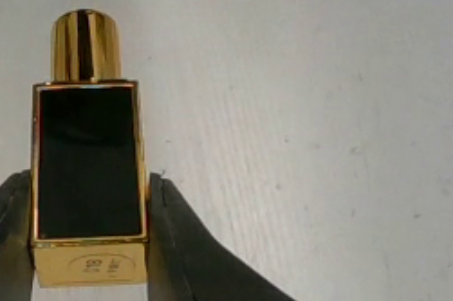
Question: gripper aperture needed for the gold-and-black lipstick tube? Tell me briefly.
Answer: Best guess: 0.8 inches.

